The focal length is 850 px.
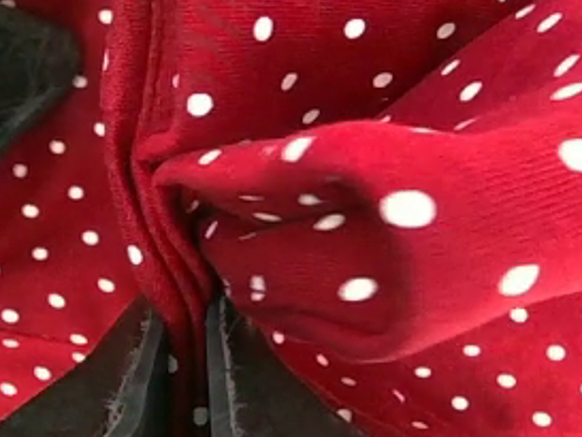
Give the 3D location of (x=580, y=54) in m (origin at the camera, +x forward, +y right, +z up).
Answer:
(0.138, 0.046, 0.026)

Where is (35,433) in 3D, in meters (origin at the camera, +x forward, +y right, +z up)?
(0.081, -0.025, -0.021)

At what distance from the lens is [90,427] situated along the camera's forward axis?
8.4cm

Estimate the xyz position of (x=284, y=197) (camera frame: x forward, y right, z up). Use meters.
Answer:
(0.128, -0.001, 0.003)

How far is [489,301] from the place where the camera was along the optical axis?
125mm

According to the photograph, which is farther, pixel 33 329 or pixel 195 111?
pixel 33 329

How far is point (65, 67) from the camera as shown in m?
0.178

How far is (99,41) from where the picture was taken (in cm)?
18.2

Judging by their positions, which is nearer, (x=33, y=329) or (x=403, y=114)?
(x=403, y=114)

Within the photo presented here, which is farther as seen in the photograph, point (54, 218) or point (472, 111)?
point (54, 218)

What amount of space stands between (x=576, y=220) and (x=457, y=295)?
0.77 inches

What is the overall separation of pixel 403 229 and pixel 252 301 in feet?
0.099

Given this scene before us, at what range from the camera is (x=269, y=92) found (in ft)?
0.489

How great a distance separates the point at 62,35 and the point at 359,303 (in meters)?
0.090

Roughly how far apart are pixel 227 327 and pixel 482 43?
7.2cm

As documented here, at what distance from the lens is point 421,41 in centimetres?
16.1

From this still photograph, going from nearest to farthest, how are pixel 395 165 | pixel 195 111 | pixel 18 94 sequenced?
pixel 395 165 → pixel 195 111 → pixel 18 94

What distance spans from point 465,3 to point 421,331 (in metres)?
0.067

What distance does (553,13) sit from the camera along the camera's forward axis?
14.6cm

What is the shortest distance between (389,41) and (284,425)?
9.3 cm

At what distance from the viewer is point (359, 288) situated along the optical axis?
0.422ft

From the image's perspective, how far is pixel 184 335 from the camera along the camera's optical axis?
0.127 meters

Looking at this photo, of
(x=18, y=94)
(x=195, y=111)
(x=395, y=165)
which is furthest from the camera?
(x=18, y=94)
